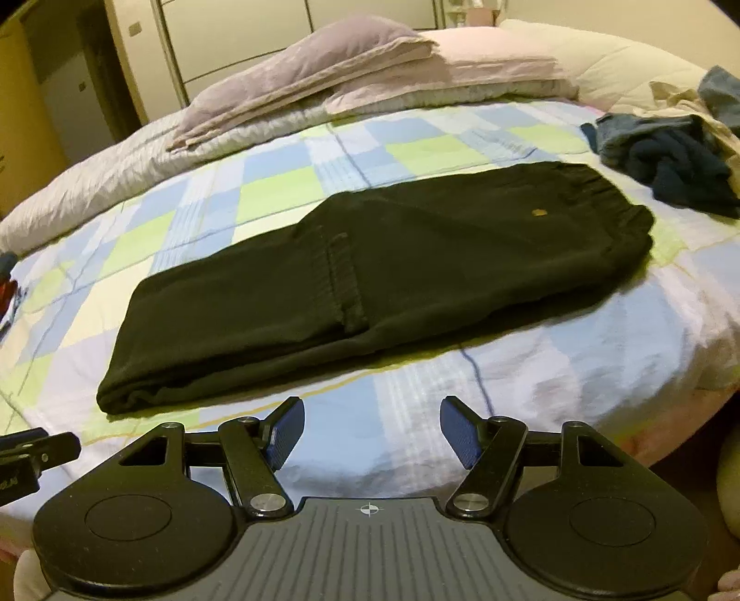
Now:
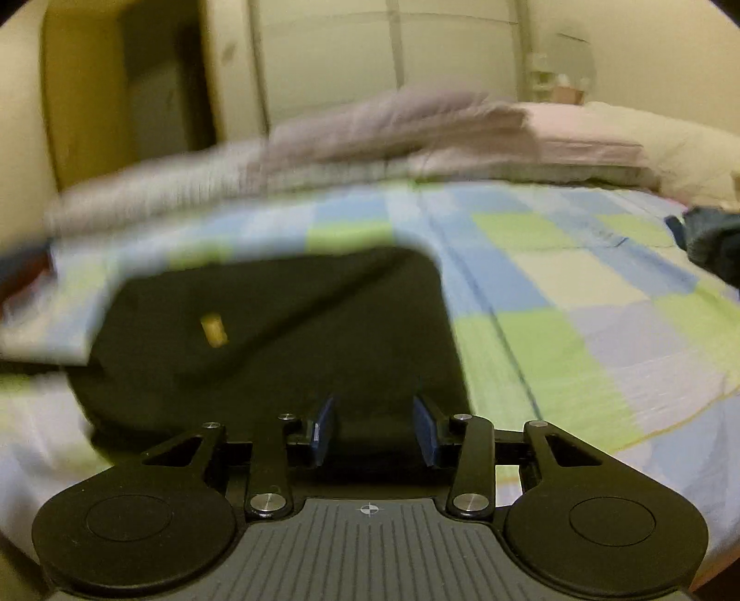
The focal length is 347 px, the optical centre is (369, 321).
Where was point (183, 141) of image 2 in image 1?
[103, 124]
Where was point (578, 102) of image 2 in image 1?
[493, 22]
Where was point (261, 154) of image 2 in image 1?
[185, 127]
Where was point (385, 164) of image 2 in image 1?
[302, 113]
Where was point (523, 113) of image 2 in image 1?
[430, 44]
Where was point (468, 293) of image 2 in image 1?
hidden
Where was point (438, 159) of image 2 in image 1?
[352, 99]
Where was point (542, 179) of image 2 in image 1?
[456, 101]
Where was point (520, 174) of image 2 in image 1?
[433, 99]
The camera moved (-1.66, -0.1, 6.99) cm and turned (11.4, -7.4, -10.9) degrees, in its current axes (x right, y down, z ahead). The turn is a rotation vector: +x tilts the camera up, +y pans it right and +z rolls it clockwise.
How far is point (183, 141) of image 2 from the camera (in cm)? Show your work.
Same point in image 1: (103, 124)
Lens distortion: too large to triangulate
Estimated depth ≈ 243.9 cm
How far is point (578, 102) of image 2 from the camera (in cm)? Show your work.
Same point in image 1: (493, 22)
Lens distortion: too large to triangulate
Estimated depth ≈ 127.5 cm
